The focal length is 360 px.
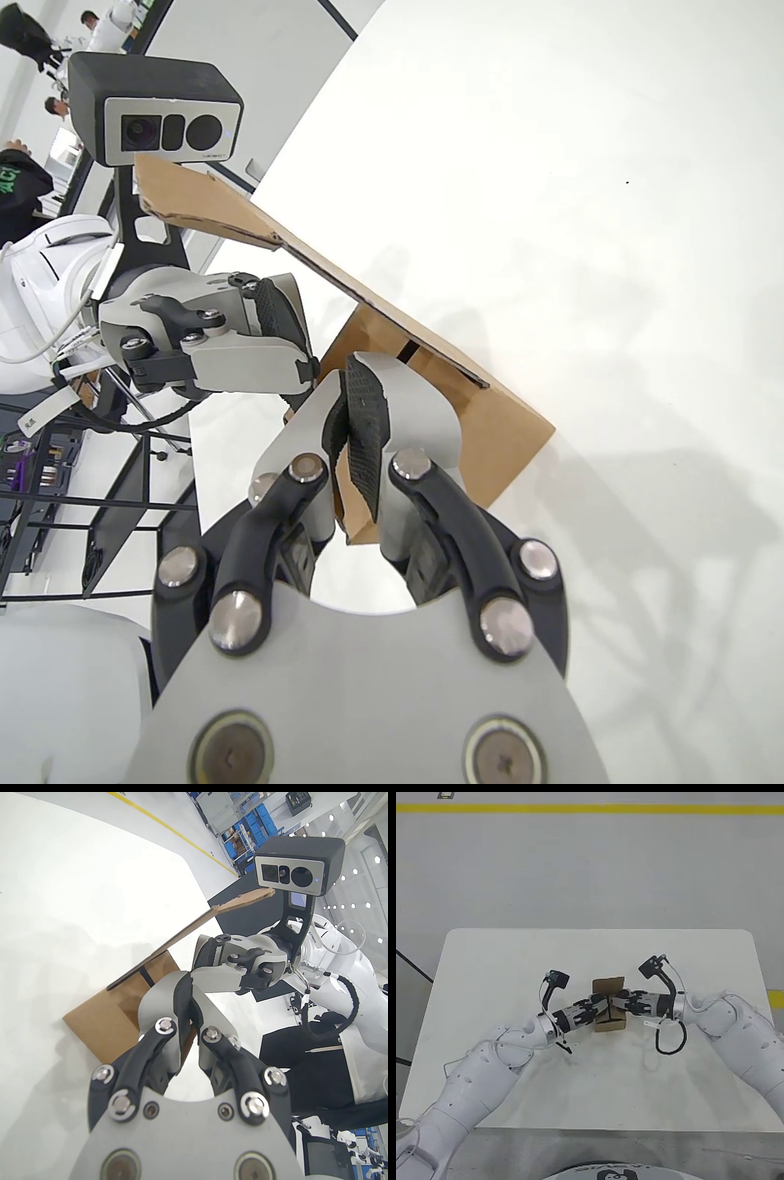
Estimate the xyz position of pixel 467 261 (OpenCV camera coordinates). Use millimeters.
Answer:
(49, -88, 239)

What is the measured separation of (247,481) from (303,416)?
0.884 feet

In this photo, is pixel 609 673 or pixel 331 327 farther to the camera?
pixel 331 327

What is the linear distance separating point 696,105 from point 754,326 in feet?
0.413

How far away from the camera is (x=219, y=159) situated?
0.171 metres

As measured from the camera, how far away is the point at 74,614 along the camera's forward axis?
0.353 m

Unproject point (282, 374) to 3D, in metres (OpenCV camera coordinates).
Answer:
(-0.044, -0.006, 0.137)

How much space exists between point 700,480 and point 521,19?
0.362 m

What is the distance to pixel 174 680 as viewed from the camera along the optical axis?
0.172 feet

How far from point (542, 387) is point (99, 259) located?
293 millimetres

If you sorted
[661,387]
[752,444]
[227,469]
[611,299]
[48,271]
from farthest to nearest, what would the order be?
1. [227,469]
2. [48,271]
3. [611,299]
4. [661,387]
5. [752,444]

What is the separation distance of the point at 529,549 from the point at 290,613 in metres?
0.047

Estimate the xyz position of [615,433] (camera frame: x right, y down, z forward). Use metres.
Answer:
(0.099, 0.019, 0.160)

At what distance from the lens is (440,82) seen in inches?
12.10

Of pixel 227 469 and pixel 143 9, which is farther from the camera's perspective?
pixel 143 9

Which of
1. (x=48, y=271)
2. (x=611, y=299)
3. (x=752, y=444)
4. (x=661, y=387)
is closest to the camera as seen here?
(x=752, y=444)

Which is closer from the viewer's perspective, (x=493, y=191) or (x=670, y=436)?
(x=670, y=436)

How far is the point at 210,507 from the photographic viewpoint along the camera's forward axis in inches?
14.49

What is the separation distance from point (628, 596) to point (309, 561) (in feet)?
0.446

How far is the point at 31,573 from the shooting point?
343.2 cm

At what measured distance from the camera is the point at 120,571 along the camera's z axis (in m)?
2.087

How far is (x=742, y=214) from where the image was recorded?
146 mm

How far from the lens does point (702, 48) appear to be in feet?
0.554
